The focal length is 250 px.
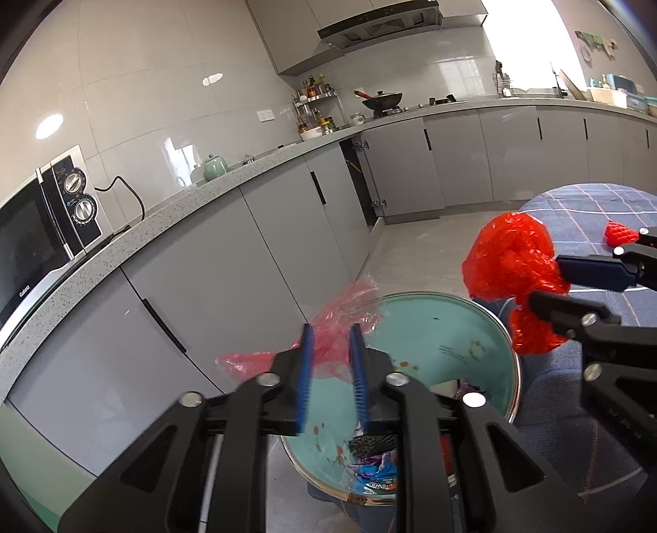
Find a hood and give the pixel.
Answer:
[379,24]

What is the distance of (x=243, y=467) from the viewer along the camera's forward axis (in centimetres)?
4.0

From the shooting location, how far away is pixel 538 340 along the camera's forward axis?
98mm

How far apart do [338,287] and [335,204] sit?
0.380 m

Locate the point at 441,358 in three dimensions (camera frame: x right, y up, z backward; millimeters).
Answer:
(146, -116, -292)

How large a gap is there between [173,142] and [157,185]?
252 millimetres

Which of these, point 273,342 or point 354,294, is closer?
point 354,294

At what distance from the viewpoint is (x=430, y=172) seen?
1530 millimetres

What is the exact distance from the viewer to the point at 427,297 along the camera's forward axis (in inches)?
10.43

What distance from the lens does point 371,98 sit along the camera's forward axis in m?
1.452

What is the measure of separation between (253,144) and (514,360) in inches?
66.86

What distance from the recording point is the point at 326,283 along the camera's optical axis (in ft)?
3.387

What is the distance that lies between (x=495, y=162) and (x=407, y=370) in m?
1.619

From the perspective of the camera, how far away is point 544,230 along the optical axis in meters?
0.111

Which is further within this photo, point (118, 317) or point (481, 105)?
point (481, 105)

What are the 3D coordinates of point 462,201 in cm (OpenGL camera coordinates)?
(93.8, 47.9, -155.5)

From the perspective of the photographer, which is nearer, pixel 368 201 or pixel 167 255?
pixel 167 255

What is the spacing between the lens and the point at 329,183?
110.4 cm
